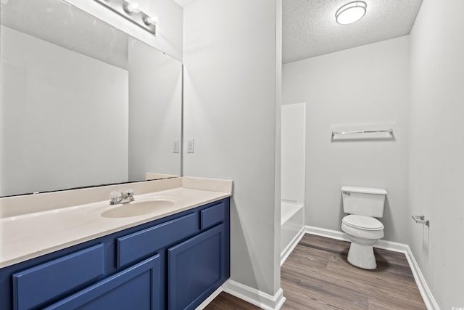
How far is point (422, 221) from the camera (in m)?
1.668
